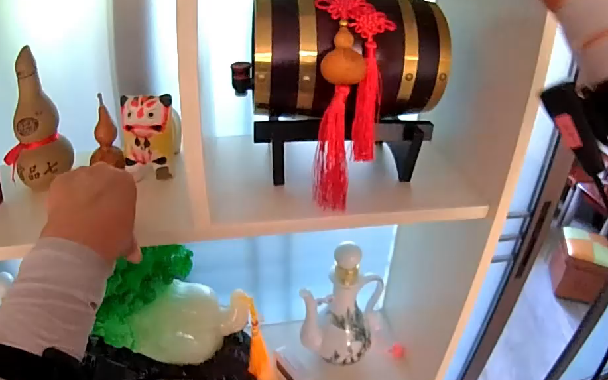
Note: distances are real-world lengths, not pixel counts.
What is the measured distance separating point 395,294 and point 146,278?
1.531 ft

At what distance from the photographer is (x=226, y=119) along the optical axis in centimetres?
56.0

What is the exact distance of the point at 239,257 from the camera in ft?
2.411

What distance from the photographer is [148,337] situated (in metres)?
0.531

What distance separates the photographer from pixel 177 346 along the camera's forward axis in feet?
1.797

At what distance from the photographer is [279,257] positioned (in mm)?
740

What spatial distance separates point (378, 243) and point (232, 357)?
328 millimetres

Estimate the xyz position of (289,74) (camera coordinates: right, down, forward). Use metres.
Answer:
(-0.015, -0.110, 0.380)

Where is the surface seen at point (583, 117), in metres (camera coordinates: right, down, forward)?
(0.182, -0.054, 0.223)

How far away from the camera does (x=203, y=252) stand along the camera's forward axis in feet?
2.466

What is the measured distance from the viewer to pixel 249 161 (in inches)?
22.57

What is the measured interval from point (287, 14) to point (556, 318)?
224.7 cm

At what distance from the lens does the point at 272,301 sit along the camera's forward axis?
783 mm

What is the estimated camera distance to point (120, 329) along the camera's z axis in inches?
19.76

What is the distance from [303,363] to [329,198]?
0.366m

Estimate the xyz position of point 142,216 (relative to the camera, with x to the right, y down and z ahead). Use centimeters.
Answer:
(-17.0, 2.4, 40.6)
